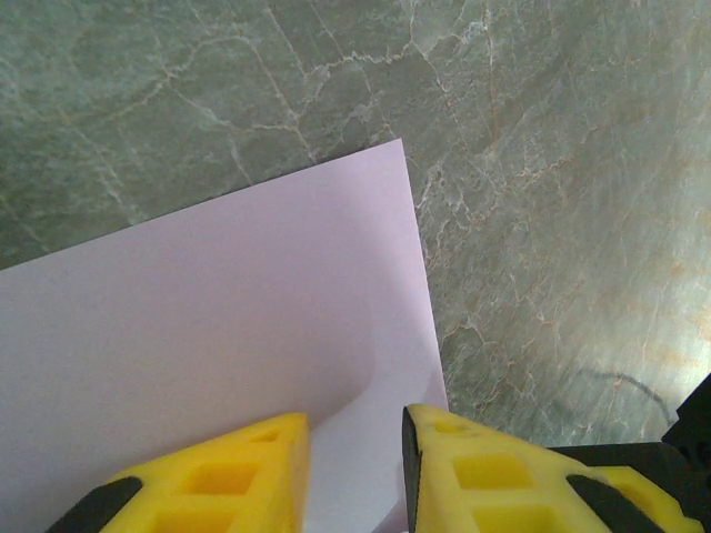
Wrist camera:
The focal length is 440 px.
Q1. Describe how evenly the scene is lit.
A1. The lighting is uneven, with a bright glare at the right edge and soft shadows on the paper.

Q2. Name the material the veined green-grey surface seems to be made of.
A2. Marble or similar stone

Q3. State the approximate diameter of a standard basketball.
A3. About 24 centimetres

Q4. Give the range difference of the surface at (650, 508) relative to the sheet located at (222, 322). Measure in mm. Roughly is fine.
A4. 25 mm

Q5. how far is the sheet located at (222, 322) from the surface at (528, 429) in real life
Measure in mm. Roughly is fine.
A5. 141 mm

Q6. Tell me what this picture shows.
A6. A pale lilac-white sheet of paper lies on a veined green-grey stone-like surface, with yellow and black gripper fingers at the bottom of the view.

